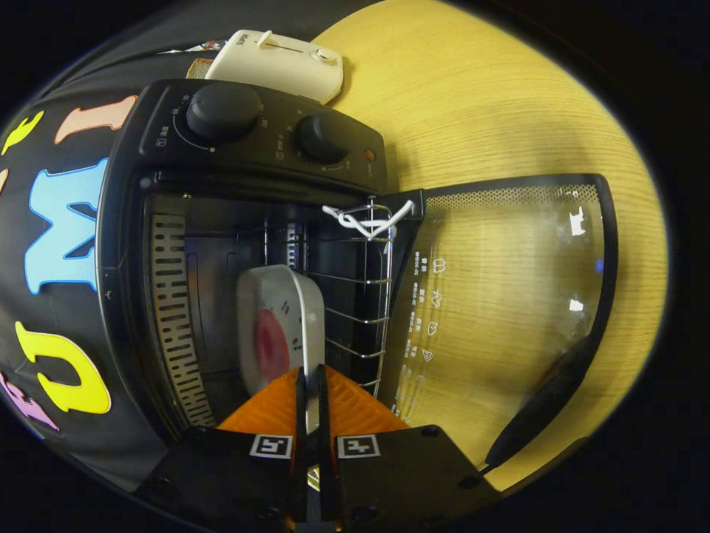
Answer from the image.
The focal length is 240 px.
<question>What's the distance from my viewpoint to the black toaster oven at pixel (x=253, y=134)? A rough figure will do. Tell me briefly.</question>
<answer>Looks like 9 cm.</answer>
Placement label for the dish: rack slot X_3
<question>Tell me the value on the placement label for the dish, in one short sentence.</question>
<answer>The placement label for the dish says rack slot X_3.</answer>
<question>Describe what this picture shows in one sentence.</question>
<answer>A fisheye view shows a gripper with orange fingers at a white dish inside an open black toaster oven on a wooden table, with a cream-coloured appliance and colourful letters on a dark surface nearby.</answer>
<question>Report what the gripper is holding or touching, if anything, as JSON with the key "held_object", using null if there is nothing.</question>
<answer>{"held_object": "white dish"}</answer>
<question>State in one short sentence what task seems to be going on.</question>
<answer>A gripper seems to be putting a white dish into a toaster oven or taking it out.</answer>
